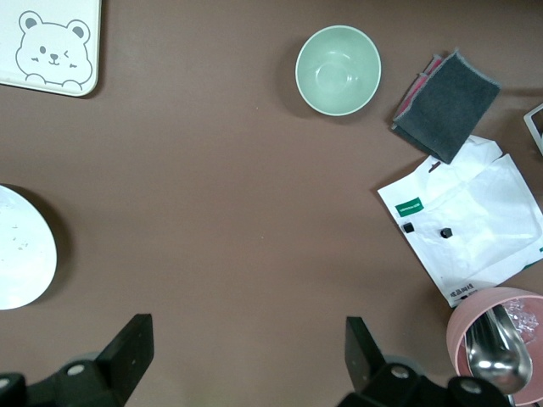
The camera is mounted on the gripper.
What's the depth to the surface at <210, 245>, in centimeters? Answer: 56.7 centimetres, roughly.
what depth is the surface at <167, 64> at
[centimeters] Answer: Close to 50.3 centimetres.
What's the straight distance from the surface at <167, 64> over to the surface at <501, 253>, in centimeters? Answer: It comes to 63.3 centimetres.
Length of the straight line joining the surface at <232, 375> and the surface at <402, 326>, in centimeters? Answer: roughly 33.3 centimetres
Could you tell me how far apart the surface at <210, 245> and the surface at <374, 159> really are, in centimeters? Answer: The distance is about 31.0 centimetres.
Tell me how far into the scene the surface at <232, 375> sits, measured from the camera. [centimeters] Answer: It's about 62.4 centimetres away.
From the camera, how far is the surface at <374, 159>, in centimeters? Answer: It's 53.4 centimetres away.
